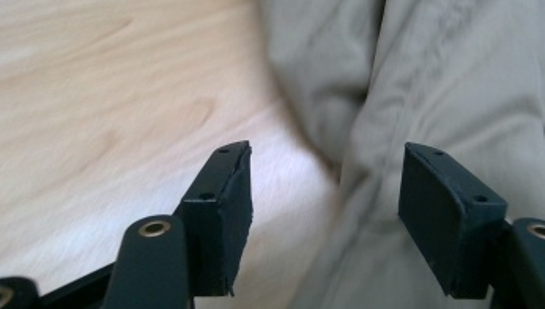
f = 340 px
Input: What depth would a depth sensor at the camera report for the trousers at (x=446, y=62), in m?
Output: 0.159m
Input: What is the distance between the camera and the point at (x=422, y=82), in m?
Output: 0.151m
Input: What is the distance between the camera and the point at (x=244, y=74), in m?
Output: 0.161m
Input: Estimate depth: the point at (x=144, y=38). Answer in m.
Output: 0.169m
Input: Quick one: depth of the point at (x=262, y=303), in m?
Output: 0.117m
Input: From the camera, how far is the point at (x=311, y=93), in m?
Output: 0.145m
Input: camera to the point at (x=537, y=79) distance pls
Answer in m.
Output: 0.157m
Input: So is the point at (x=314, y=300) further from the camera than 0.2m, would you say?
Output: no
